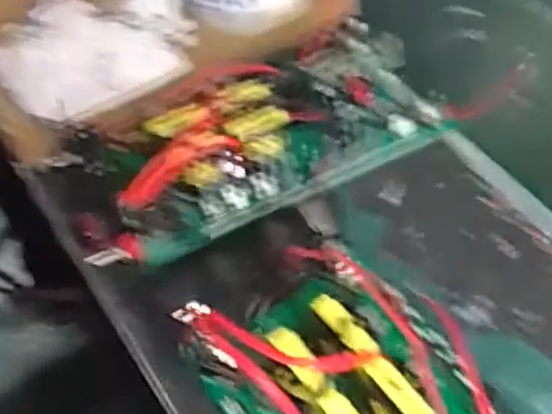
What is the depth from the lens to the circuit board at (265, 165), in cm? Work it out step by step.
Edge pixels: (89, 262), (434, 104)
Real size across the view ≈ 28.2 cm
Size in the image = √((434 − 89)² + (262 − 104)²) = 379 px
Focal length ≈ 680 px
Distance from the camera = focal length × real size ÷ size in the image = 680 × 28.2 ÷ 379 = 50.6 cm
